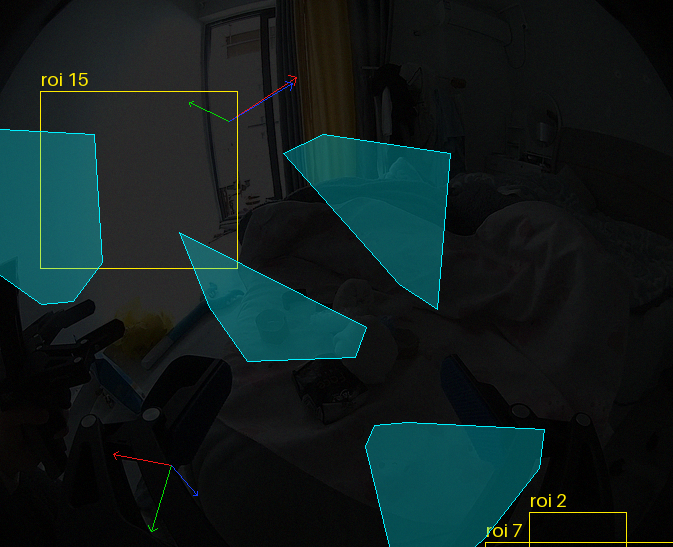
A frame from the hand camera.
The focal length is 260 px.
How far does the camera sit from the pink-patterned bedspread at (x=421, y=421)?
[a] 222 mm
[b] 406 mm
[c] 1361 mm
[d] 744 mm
a
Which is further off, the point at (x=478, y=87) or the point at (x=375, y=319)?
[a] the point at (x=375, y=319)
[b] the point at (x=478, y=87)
b
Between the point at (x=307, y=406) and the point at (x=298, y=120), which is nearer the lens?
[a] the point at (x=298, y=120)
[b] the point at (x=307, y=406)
b
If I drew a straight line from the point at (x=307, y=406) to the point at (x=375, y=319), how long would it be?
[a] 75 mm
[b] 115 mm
b
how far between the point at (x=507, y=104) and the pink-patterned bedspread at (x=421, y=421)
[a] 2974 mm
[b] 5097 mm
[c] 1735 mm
a
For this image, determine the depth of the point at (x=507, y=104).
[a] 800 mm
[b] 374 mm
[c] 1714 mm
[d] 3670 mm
c
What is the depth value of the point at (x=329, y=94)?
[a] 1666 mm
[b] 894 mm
a
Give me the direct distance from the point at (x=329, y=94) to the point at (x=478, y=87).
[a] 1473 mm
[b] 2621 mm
a
